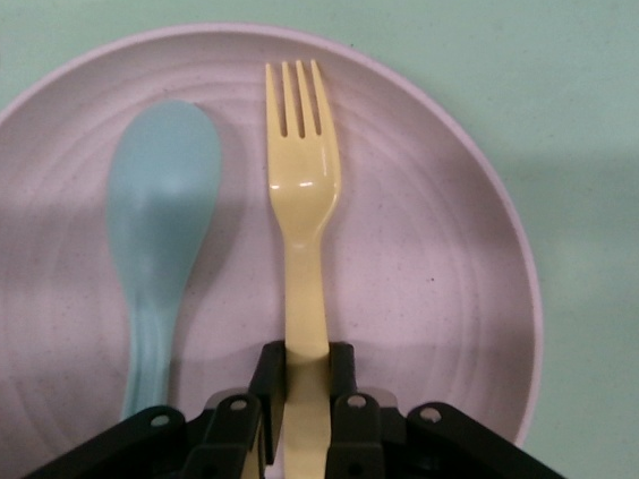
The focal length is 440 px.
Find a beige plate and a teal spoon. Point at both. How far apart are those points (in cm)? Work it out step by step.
Beige plate: at (448, 276), depth ≈ 15.6 cm
Teal spoon: at (165, 196), depth ≈ 14.1 cm
Offset across the image ≈ 9.9 cm
Depth offset = 15.6 - 14.1 = 1.5 cm
Distance = sqrt(offset across the image^2 + depth offset^2) = sqrt(9.9^2 + 1.5^2) = 10.0 cm
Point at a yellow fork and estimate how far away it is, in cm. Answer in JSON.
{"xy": [301, 173], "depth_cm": 14.6}
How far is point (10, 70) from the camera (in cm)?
15.6
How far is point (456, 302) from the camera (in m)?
0.157
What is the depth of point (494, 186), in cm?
14.2
